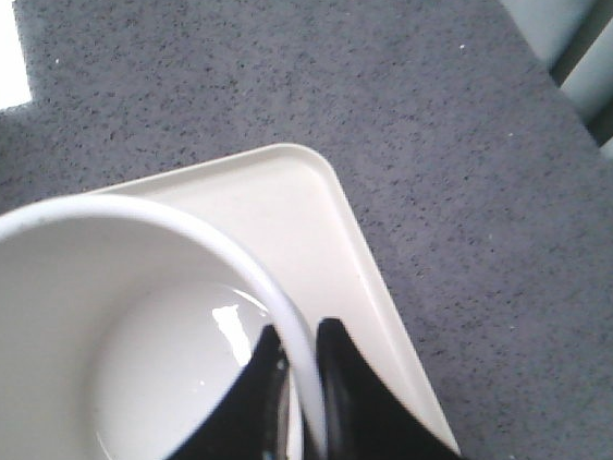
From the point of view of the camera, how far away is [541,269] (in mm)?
369

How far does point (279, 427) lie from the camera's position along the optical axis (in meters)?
0.078

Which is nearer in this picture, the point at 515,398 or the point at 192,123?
the point at 515,398

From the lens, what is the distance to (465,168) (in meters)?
0.395

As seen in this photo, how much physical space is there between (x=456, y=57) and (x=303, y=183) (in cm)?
17.5

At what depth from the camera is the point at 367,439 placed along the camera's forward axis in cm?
7.2

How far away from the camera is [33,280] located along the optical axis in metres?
0.129

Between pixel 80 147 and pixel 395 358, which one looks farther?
pixel 80 147

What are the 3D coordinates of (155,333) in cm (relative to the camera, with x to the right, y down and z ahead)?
(-4.7, 3.2, 16.6)

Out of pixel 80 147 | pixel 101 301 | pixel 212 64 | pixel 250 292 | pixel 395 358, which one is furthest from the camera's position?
pixel 212 64

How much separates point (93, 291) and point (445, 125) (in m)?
0.323

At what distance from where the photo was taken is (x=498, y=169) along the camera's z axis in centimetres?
39.7

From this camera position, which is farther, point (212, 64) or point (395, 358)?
point (212, 64)

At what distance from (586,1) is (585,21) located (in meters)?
0.020

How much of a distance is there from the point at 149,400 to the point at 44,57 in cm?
32.8

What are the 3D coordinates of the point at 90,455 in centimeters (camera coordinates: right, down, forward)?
(-6.1, 6.3, 15.3)

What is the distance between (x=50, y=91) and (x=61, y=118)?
2.5 cm

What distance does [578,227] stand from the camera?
1.264ft

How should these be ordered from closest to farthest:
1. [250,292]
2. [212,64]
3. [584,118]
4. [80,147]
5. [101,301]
[101,301] → [250,292] → [80,147] → [212,64] → [584,118]

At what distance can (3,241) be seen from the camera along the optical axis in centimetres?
11.3

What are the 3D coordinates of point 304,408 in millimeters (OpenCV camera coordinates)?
(0, 31, 96)

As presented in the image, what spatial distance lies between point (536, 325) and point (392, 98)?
0.629ft

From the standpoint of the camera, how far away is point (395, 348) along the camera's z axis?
0.333 metres
